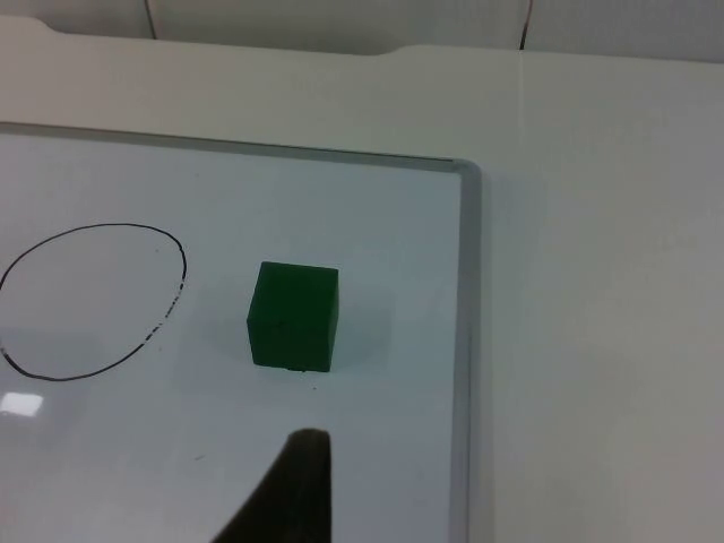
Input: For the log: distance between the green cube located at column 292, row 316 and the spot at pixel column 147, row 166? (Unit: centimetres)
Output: Straight-line distance, the green cube located at column 292, row 316 to the spot at pixel column 147, row 166: 24.4 cm.
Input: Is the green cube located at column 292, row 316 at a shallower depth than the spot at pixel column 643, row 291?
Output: yes
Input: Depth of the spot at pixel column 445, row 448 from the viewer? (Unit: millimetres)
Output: The distance from the camera to the spot at pixel column 445, row 448 is 411 mm.
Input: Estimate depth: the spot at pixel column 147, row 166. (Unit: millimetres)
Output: The spot at pixel column 147, row 166 lies at roughly 576 mm from the camera.
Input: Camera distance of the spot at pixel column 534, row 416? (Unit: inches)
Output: From the viewpoint of this photo, the spot at pixel column 534, row 416 is 16.8 in away.
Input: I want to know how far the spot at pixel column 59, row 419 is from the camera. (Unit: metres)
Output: In camera coordinates, the spot at pixel column 59, row 419 has a depth of 0.421 m.
